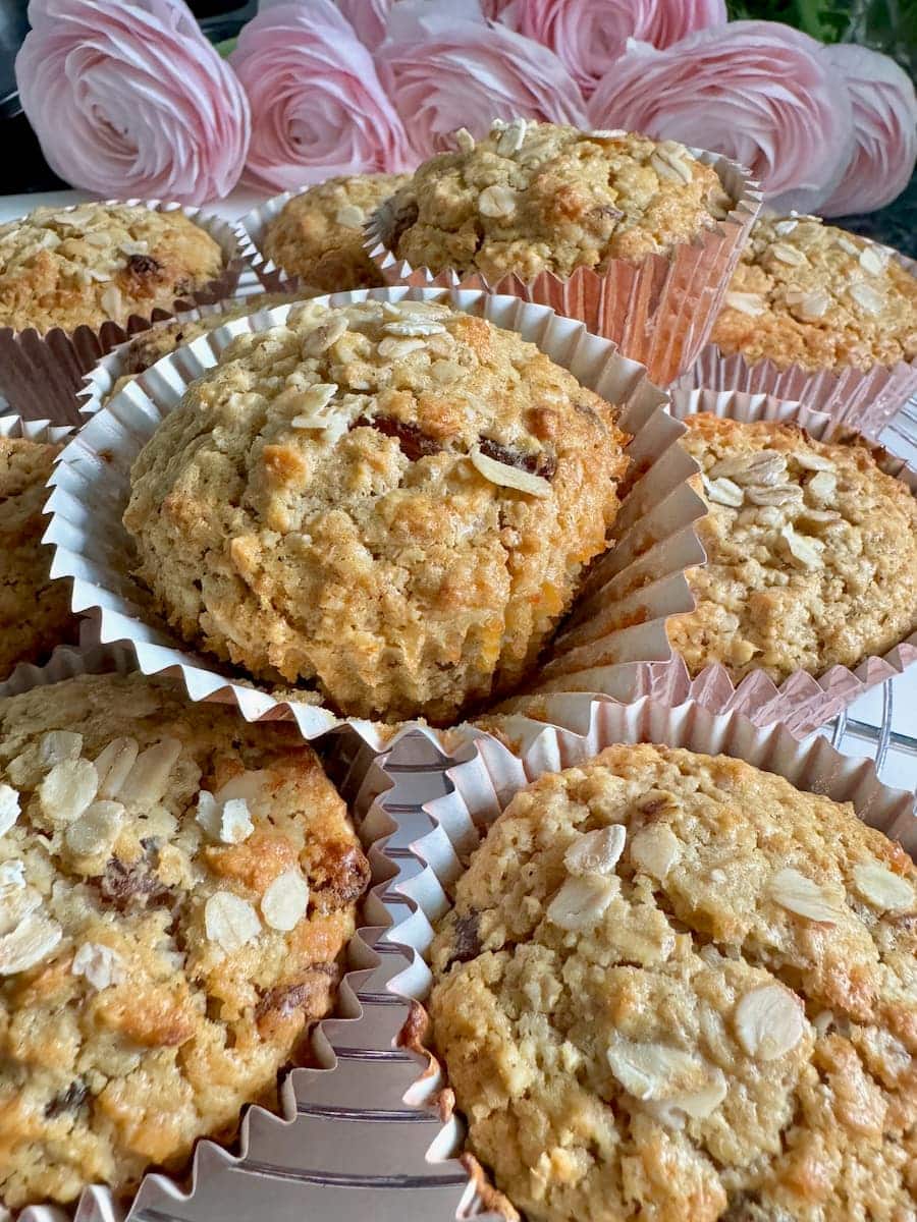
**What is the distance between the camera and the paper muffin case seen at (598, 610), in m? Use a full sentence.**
Seen from the camera, the paper muffin case seen at (598, 610) lies at a depth of 0.216m.

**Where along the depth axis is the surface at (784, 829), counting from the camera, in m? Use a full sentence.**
The surface at (784, 829) appears at a camera distance of 0.181m.

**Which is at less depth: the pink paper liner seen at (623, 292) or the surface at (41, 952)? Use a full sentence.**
When the pink paper liner seen at (623, 292) and the surface at (41, 952) are compared by distance to the camera, the closer is the surface at (41, 952).

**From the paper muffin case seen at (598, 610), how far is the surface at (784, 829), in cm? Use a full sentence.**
The surface at (784, 829) lies at a distance from the paper muffin case seen at (598, 610) of about 4.9cm.

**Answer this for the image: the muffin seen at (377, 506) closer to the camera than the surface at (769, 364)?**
yes

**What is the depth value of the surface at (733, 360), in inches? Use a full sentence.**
The range from the camera to the surface at (733, 360) is 11.2in.

